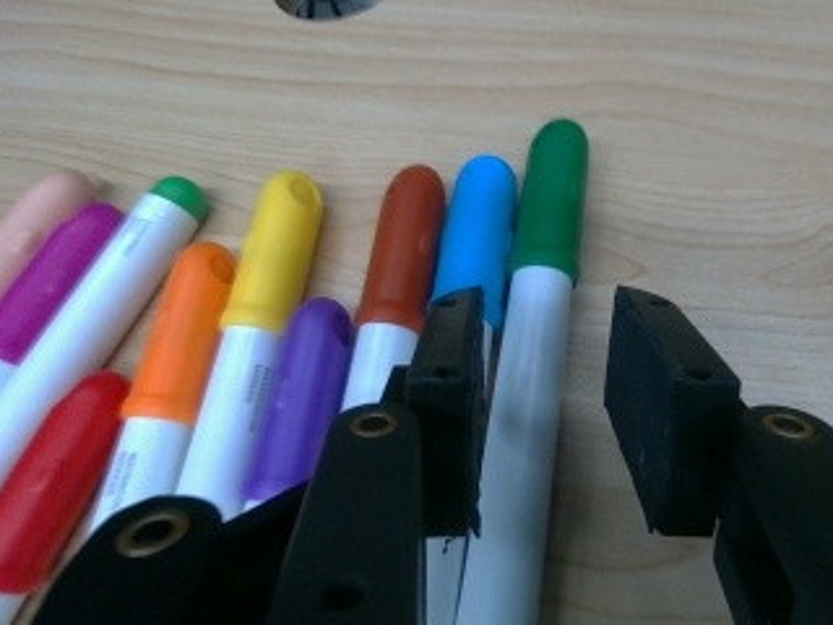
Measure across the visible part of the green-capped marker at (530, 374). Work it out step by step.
Physical span ~ 1.3 cm
Edge pixels: (498, 370), (560, 379)
Apparent span = sqrt((560 - 498)**2 + (379 - 370)**2) = 63 px
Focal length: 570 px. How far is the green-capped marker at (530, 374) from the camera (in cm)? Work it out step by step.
Depth = focal length * physical span / apparent span = 570 * 1.3 / 63 = 11.8 cm
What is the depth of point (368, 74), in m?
0.18
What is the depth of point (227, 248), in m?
0.16
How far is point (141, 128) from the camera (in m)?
0.18
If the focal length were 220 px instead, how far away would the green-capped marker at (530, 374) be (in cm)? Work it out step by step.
Depth = focal length * physical span / apparent span = 220 * 1.3 / 63 = 4.5 cm
